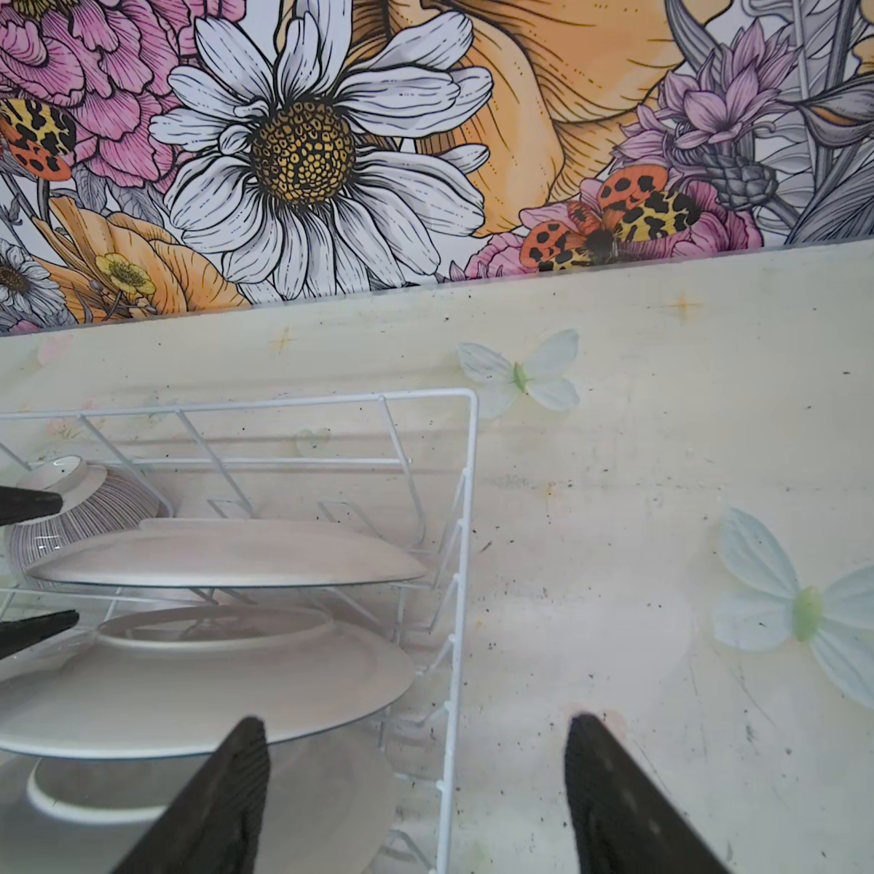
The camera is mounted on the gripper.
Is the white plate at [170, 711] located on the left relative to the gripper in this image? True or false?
true
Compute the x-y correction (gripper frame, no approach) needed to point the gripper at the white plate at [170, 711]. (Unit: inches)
left 3.3, down 2.3
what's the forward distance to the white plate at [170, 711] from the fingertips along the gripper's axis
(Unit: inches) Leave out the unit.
2.1
